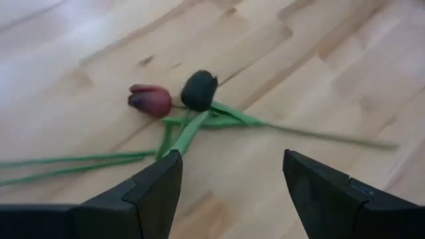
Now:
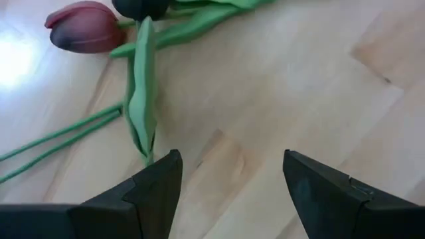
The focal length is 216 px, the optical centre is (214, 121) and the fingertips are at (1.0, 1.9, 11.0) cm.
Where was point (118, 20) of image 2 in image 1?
[171, 104]
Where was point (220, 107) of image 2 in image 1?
[215, 176]
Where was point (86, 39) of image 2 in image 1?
[151, 106]
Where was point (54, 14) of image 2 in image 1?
[140, 86]
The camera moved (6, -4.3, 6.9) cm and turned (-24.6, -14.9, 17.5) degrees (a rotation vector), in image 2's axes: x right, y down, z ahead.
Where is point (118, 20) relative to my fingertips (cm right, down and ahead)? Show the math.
Same point in image 1: (171, 104)
Lens distortion: small
Without the rotation = (171, 104) rotated by (24.6, 14.9, -17.5) degrees = (207, 11)
Parallax in x = 207 - 118 = 89 px
Pixels from centre = 207 - 214 = -7 px
Depth = (focal length * move right - pixels from centre * move ahead) / parallax = (216 * 6 - (-7) * 6.9) / 89 = (1296 - (-48.3)) / 89 = 1344.3 / 89 = 15.1 cm
Right of the camera = (x - centre x) * depth / focal length = (118 - 214) * 15.1 / 216 = -6.7 cm
Down from the camera = (y - centre y) * depth / focal length = (20 - 121) * 15.1 / 216 = -7.1 cm
Offset = (right, down, depth) - fingertips = (-6.7, -7.1, 15.1) - (1.0, 1.9, 11.0) = (-7.7, -9.0, 4.1) cm
Would the fingertips close on that exact spot? no
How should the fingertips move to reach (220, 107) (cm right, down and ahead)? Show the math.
Same point in image 1: (215, 176)
Lens distortion: small
Without the rotation = (215, 176) rotated by (24.6, 14.9, -17.5) degrees = (275, 71)
Parallax in x = 275 - 220 = 55 px
Pixels from centre = 275 - 214 = 61 px
Depth = (focal length * move right - pixels from centre * move ahead) / parallax = (216 * 6 - 61 * 6.9) / 55 = (1296 - 420.9) / 55 = 875.1 / 55 = 15.9 cm
Right of the camera = (x - centre x) * depth / focal length = (220 - 214) * 15.9 / 216 = 0.4 cm
Down from the camera = (y - centre y) * depth / focal length = (107 - 121) * 15.9 / 216 = -1.0 cm
Offset = (right, down, depth) - fingertips = (0.4, -1.0, 15.9) - (1.0, 1.9, 11.0) = (-0.6, -2.9, 4.9) cm
Would the fingertips close on that exact spot? no
